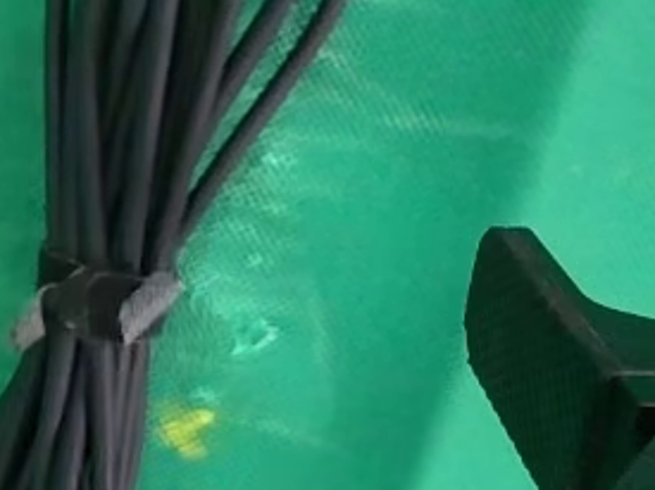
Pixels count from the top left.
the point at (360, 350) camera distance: 264 millimetres
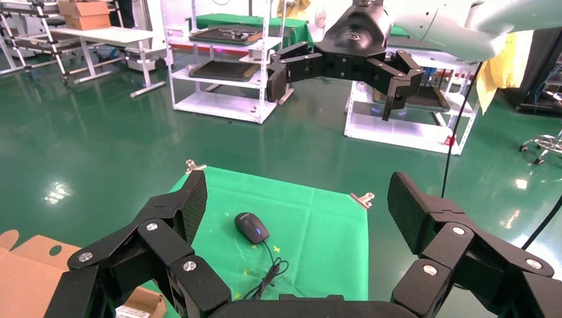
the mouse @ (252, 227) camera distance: 748 millimetres
